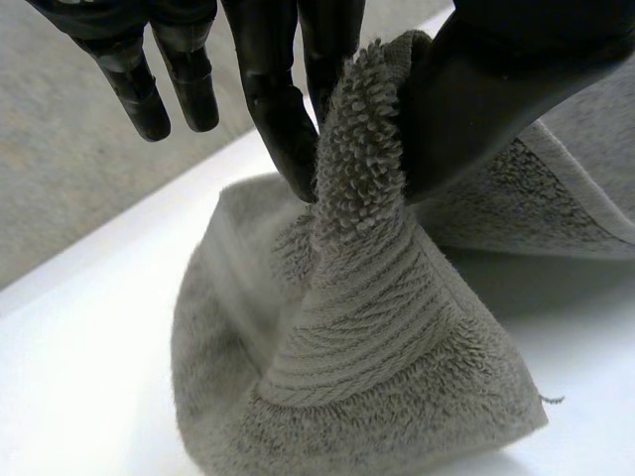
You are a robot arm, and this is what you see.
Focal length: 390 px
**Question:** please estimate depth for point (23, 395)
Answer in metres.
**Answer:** approximately 0.360 m

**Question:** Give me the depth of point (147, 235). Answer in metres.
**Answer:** approximately 0.543 m

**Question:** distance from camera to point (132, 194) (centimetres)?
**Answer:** approximately 66.5 cm

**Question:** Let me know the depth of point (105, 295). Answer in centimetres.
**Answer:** approximately 45.0 cm

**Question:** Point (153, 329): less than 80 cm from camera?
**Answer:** yes

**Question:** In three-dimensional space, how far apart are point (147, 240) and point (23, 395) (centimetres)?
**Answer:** approximately 22.5 cm

